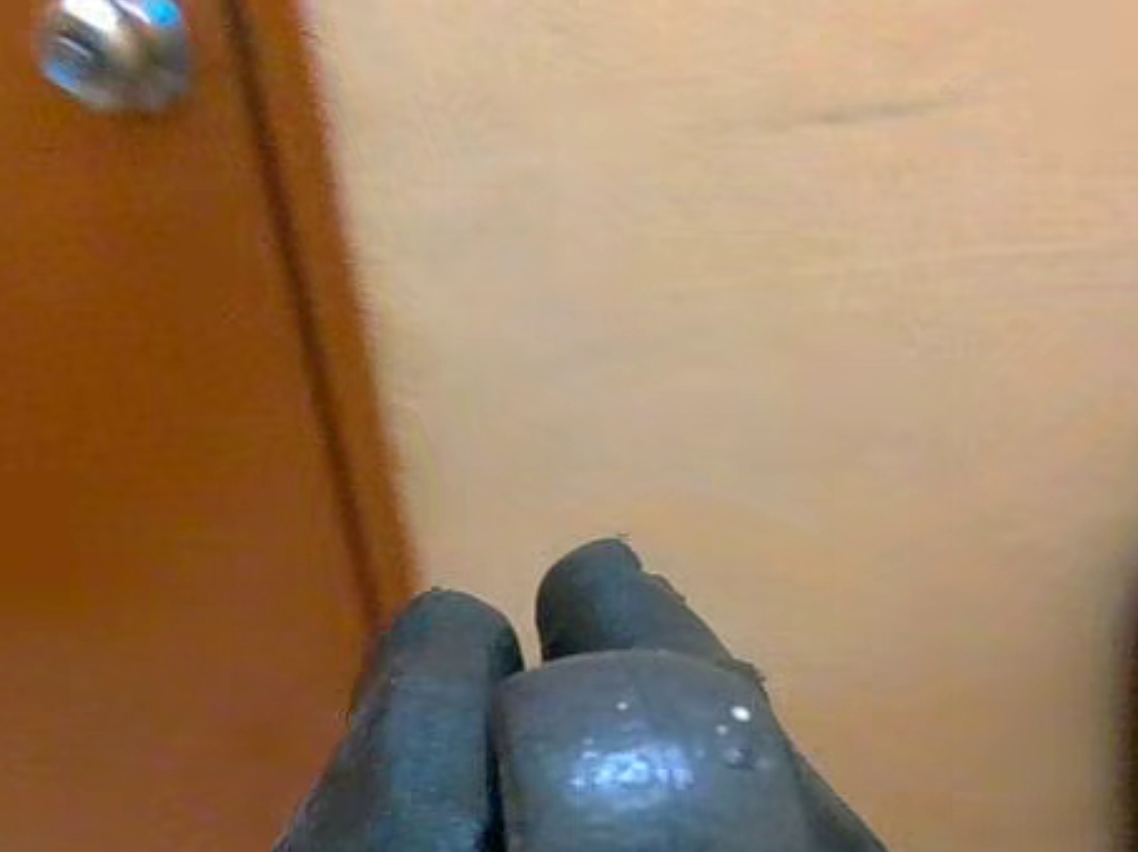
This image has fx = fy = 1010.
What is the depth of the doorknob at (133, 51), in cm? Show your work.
Real size ≈ 6.8 cm
Edges: (38, 51), (189, 51)
Apparent size = 189 − 38 = 151 px
Distance = focal length × real size ÷ apparent size = 1010 × 6.8 ÷ 151 = 45.5 cm
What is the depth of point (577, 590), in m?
0.091
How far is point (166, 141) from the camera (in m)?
0.507
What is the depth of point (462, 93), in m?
0.475
